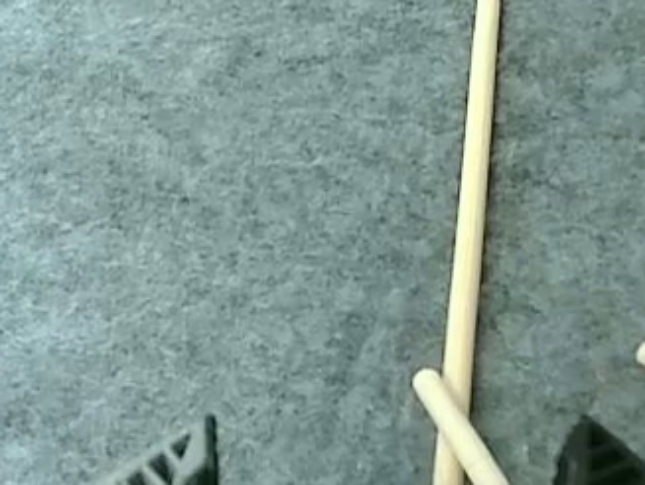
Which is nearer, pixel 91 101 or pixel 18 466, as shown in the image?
pixel 18 466

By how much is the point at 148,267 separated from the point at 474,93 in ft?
0.275

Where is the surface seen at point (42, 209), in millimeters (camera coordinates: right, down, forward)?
(-66, -8, 209)

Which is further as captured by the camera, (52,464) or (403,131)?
(403,131)

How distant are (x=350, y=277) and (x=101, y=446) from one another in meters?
0.063

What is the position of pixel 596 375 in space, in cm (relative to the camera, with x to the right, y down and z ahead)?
(5.4, 2.6, 17.5)

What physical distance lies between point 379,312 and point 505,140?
5.0cm

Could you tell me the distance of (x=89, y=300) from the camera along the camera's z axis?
195 mm

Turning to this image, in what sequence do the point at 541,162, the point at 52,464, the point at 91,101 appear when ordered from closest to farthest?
the point at 52,464 < the point at 541,162 < the point at 91,101

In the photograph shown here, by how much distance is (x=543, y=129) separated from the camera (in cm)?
20.4

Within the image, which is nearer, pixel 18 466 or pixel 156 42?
pixel 18 466

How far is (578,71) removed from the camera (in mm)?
211

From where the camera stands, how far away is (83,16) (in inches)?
9.33

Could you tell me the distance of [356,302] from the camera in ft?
0.619

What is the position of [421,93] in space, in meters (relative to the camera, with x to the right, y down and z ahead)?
(0.023, -0.035, 0.213)

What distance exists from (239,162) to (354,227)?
33 mm

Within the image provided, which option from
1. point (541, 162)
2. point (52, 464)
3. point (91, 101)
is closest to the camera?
point (52, 464)

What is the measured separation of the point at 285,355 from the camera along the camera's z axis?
0.184 metres

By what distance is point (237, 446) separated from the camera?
17.6 centimetres

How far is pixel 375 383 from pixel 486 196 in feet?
0.162

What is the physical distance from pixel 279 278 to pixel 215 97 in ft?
0.174

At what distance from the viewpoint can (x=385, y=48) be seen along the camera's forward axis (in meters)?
0.221

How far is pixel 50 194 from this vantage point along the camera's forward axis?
211 mm
